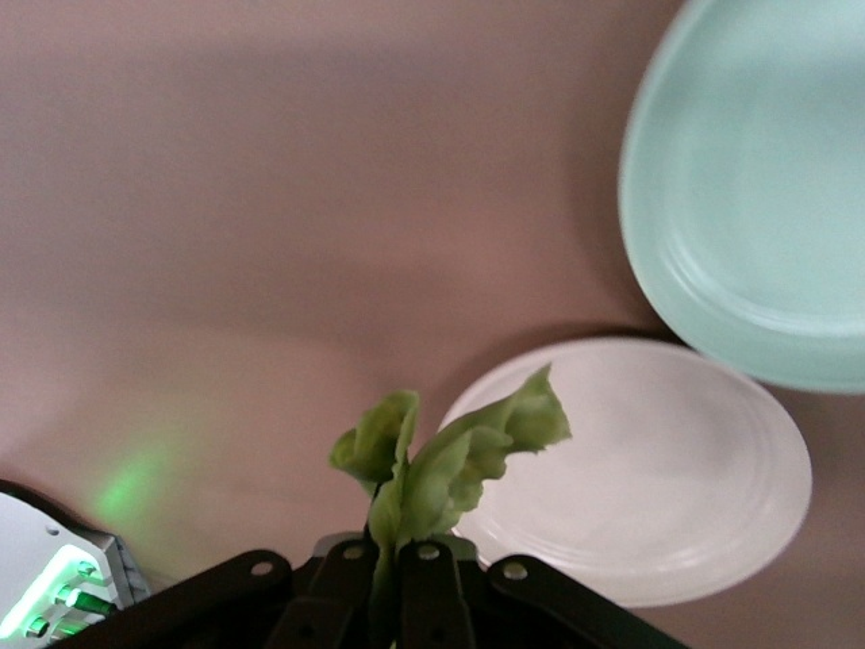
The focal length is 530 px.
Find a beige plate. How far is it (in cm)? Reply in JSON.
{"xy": [661, 475], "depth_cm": 29.4}
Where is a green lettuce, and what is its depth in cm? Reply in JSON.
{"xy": [452, 460], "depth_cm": 12.8}
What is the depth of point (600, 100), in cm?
20.7
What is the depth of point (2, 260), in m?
0.321
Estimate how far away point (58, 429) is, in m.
0.407
